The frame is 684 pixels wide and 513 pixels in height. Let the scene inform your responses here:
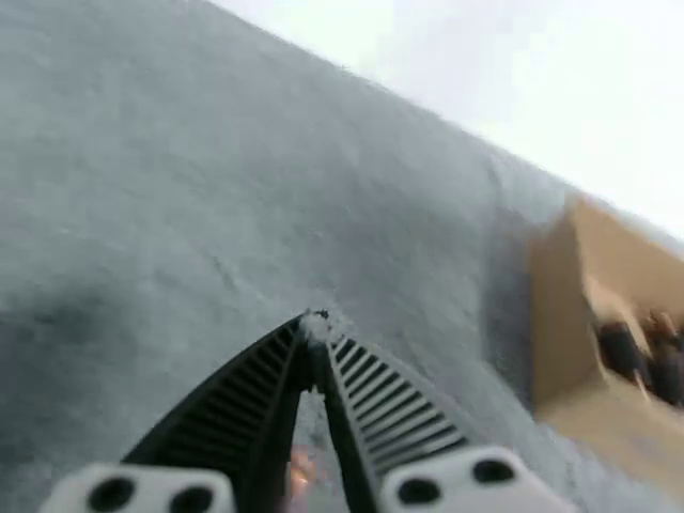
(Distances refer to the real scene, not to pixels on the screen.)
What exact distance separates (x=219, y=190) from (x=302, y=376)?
0.18 meters

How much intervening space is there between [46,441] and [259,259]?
0.404 feet

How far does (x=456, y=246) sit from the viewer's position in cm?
33.4

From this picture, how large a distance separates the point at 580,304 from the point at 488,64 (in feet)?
0.76

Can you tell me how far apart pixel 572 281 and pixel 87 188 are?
0.27 m

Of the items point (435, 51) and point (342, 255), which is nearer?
point (342, 255)

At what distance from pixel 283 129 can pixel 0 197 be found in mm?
173

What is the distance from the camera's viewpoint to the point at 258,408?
98 millimetres

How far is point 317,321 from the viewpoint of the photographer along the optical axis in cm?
12.7

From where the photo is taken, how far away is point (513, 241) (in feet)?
1.21

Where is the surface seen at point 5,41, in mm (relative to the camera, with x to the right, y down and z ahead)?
(-193, -124, 276)

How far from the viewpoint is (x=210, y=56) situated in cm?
34.8

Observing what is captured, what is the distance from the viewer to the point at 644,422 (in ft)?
0.79

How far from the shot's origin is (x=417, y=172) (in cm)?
37.1

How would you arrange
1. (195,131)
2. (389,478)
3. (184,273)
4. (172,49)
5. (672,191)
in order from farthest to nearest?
(672,191)
(172,49)
(195,131)
(184,273)
(389,478)

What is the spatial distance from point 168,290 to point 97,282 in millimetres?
29

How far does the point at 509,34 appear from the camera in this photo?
0.39m

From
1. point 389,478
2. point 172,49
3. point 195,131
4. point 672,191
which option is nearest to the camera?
point 389,478

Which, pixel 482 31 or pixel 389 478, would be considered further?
pixel 482 31

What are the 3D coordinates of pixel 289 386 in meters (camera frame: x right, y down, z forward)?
(-0.012, 0.029, 0.109)

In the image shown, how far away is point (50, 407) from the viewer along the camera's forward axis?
0.17 meters

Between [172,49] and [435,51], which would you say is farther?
[435,51]

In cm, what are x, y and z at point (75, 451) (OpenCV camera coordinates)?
(-9.3, 6.8, 16.9)
